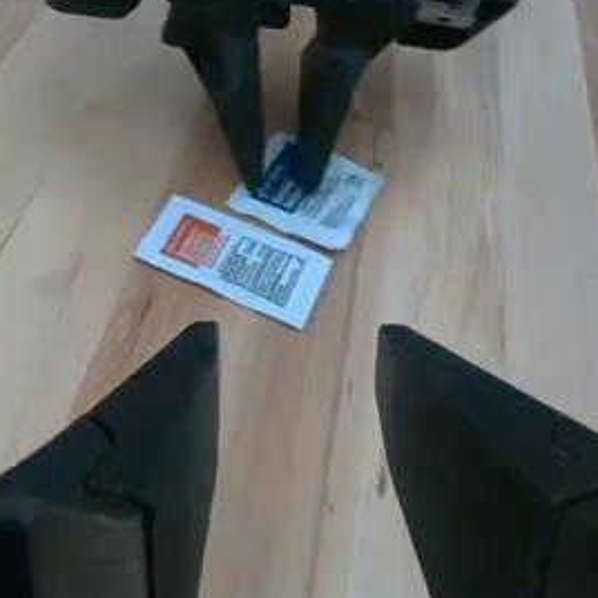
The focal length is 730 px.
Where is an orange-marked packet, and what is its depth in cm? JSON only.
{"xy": [230, 262], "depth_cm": 25.7}
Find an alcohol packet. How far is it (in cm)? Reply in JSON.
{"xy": [300, 199], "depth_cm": 28.0}
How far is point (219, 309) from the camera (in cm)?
24.4
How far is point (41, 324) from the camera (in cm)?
23.2
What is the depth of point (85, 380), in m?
0.221
